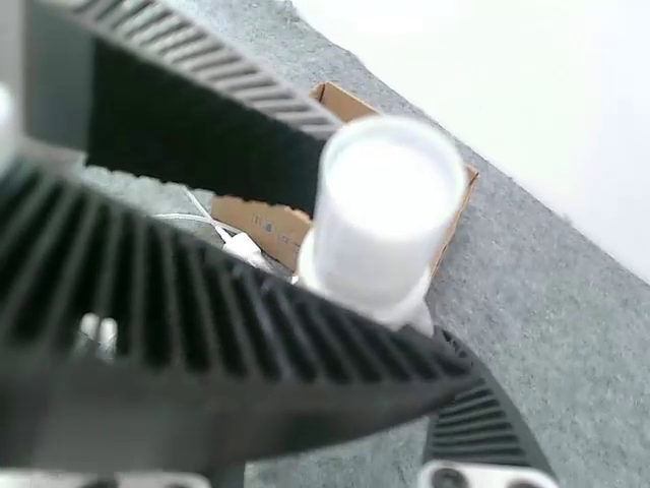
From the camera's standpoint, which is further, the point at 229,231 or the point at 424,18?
the point at 424,18

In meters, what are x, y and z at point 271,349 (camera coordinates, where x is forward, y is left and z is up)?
(0.067, 0.009, -0.015)

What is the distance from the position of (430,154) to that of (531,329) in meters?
0.32

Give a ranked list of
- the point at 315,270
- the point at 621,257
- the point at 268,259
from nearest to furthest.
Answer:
1. the point at 315,270
2. the point at 268,259
3. the point at 621,257

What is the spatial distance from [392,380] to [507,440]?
28 mm

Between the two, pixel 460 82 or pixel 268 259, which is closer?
pixel 268 259

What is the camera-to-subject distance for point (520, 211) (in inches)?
16.82

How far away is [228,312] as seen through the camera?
2.64 inches

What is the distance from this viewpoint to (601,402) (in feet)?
1.07

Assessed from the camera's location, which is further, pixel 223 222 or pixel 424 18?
pixel 424 18

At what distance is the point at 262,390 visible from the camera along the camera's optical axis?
62mm

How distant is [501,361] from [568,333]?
73 mm

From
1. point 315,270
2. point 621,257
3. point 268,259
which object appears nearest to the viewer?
point 315,270

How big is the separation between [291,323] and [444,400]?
0.03 metres

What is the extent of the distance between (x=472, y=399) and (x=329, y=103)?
330mm

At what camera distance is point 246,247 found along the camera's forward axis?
11.67 inches

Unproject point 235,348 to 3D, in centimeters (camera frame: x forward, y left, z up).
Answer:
(6.5, 1.4, -1.5)

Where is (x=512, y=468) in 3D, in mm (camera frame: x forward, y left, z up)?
(80, -31, -39)

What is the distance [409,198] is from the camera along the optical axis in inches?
2.53

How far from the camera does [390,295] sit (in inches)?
3.06

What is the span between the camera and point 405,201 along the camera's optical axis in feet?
0.21

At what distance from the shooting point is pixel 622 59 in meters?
0.38

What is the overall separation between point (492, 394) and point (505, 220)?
1.126 feet
